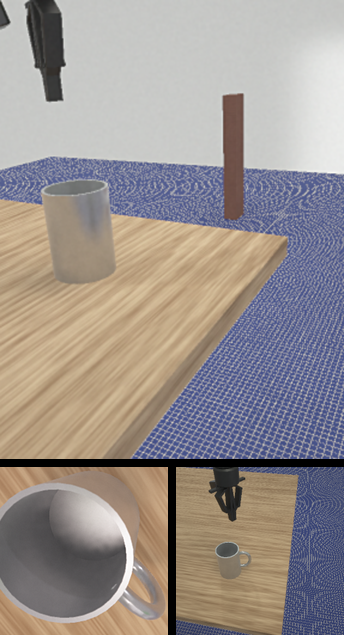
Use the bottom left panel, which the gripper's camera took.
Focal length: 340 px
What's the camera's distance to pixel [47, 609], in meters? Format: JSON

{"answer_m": 0.191}

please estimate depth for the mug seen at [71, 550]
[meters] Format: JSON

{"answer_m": 0.275}

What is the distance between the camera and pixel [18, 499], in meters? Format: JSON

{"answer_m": 0.169}

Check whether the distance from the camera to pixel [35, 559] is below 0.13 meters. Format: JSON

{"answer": false}

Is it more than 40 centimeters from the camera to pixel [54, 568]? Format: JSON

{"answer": false}

